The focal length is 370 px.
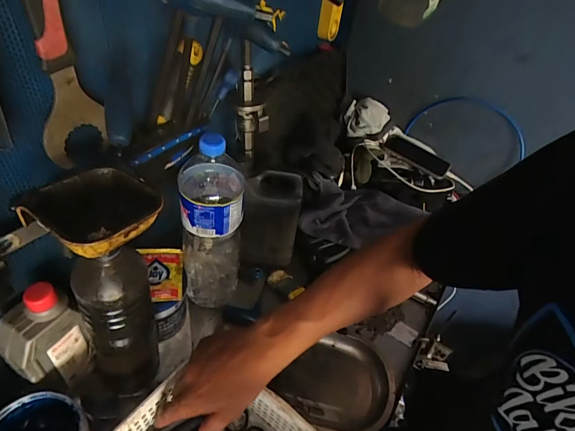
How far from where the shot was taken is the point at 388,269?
0.43m

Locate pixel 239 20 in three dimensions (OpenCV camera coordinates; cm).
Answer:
(-4.4, -17.8, 33.2)

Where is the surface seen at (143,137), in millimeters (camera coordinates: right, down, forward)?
(-170, -92, 423)

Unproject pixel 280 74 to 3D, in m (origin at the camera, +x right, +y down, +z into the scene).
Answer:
(-0.013, -0.247, 0.642)

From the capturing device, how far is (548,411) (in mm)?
208

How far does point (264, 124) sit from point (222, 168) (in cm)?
10.8

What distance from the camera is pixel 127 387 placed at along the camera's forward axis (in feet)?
1.57

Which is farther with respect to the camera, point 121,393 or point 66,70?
point 121,393

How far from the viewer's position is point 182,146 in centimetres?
47.7

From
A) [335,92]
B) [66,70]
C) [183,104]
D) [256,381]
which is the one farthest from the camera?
[335,92]

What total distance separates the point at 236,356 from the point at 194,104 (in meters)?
0.31

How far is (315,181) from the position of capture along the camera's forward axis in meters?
0.71

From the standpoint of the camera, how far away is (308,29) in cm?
72.2

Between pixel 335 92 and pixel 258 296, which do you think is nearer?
pixel 258 296

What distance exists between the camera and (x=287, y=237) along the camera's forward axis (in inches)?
25.72

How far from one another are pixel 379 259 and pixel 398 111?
22.61 inches

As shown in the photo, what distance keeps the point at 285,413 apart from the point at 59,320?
28.2 cm

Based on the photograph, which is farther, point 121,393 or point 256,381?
point 121,393

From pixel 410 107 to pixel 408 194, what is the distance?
9.83 inches

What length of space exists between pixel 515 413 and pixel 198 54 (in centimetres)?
42.8

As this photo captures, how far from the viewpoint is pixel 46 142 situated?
0.35m

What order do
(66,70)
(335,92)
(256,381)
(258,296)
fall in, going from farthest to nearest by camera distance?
1. (335,92)
2. (258,296)
3. (256,381)
4. (66,70)

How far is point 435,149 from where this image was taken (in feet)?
2.80
